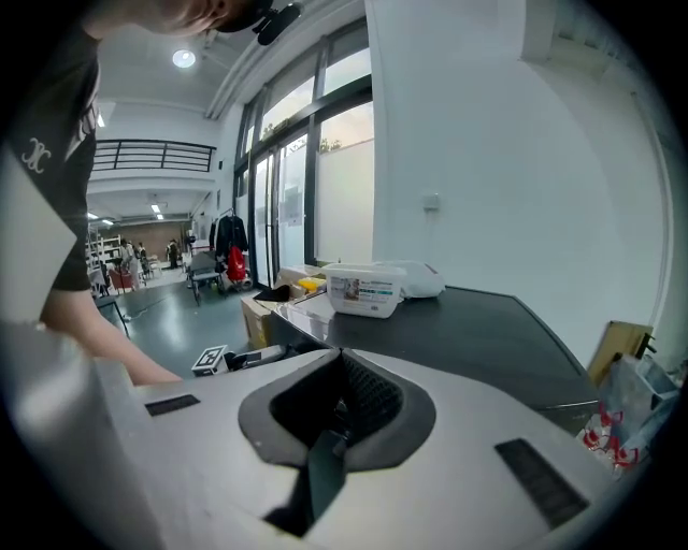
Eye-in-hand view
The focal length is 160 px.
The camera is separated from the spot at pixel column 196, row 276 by 208.6 centimeters.
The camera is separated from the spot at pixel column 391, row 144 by 90.5 centimeters.
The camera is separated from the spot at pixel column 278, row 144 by 200.9 centimeters.
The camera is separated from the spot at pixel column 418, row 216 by 90.9 centimeters.
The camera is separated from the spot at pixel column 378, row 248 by 107.1 centimeters.
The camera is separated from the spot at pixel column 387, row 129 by 89.3 centimeters.
